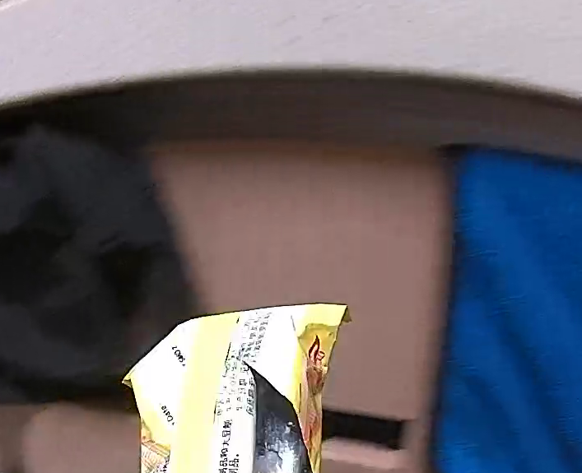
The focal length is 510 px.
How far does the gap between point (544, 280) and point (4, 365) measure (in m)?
0.299

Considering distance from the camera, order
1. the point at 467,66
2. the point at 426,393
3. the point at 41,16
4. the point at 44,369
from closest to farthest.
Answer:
the point at 467,66
the point at 41,16
the point at 426,393
the point at 44,369

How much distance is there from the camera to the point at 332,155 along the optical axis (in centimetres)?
20.8

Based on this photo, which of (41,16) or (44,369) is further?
(44,369)

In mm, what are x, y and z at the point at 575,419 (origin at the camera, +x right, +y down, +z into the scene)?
(135, 73, 196)

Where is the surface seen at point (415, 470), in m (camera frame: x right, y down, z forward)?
(0.068, 0.115, 0.234)

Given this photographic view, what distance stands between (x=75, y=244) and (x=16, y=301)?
7.0 cm

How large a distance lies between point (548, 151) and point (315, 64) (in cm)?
9.6

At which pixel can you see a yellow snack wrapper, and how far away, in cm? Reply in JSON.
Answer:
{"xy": [237, 465], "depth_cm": 10.4}

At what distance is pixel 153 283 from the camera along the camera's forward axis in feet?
0.717

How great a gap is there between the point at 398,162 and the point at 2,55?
0.183m

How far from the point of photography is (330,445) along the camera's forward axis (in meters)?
0.252

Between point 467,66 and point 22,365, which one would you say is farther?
point 22,365

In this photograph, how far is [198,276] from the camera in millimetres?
237

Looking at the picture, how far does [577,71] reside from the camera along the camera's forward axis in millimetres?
155

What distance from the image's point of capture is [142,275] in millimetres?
222

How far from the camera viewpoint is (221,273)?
234mm

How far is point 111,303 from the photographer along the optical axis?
237 millimetres
